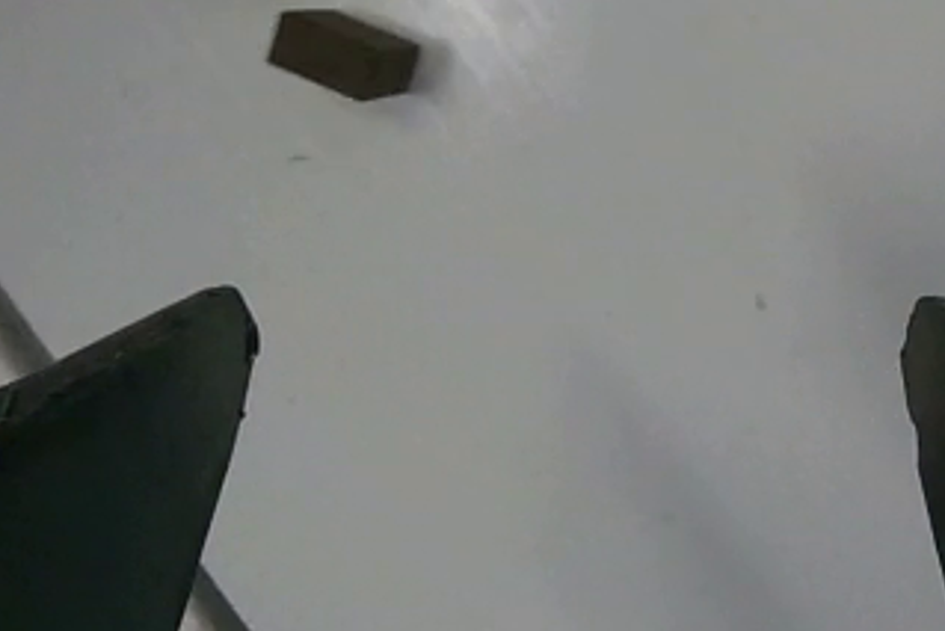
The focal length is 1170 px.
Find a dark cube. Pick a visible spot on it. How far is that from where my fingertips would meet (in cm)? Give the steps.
Where the fingertips would meet: at (571, 319), depth ~ 14.9 cm
Dark cube: at (345, 51), depth ~ 29.8 cm
Ahead = object depth - fingertip depth = 29.8 - 14.9 = 14.9 cm
Right of the fingertips ~ -6.3 cm
Down from the fingertips ~ -5.0 cm
Total distance = sqrt(ahead**2 + right**2 + down**2) = sqrt(14.9**2 + (-6.3)**2 + (-5.0)**2) = 16.9 cm
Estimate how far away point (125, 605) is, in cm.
11.5
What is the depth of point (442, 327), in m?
0.333
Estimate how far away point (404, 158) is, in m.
0.329
